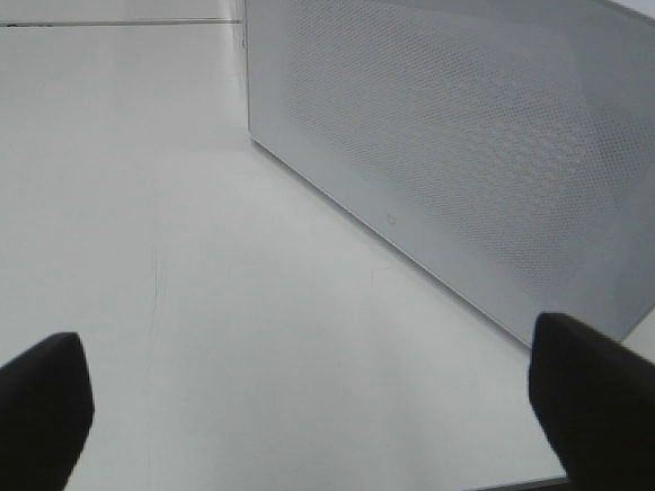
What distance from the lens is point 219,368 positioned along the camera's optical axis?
38.9 cm

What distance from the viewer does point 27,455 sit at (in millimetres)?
96

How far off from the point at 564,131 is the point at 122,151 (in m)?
0.39

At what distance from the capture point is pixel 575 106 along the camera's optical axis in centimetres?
28.8

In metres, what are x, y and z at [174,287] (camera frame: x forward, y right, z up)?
(0.429, -0.118, -0.033)

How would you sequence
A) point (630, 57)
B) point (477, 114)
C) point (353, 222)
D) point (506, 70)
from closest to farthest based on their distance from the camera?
1. point (630, 57)
2. point (506, 70)
3. point (477, 114)
4. point (353, 222)

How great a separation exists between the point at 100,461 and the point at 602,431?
0.32 meters

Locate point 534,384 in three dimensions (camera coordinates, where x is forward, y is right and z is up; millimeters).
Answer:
(123, 45, -30)

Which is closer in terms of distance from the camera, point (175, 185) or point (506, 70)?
point (506, 70)

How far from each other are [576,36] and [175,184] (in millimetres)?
349

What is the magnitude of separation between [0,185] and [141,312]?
0.633ft

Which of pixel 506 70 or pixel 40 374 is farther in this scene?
pixel 506 70

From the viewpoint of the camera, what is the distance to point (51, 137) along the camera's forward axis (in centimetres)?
52.5

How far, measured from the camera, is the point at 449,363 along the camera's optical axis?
1.335 ft

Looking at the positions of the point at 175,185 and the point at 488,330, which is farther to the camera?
the point at 175,185

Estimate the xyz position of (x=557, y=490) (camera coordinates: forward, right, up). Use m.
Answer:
(0.355, 0.141, -0.151)

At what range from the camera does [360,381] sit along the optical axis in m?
0.39

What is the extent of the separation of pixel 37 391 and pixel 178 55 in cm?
59.5

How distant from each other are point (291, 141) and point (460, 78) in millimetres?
198

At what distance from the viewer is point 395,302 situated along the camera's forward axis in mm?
436

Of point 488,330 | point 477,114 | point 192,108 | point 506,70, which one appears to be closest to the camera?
point 506,70

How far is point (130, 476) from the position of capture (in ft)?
1.11

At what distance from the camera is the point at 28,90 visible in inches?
22.40
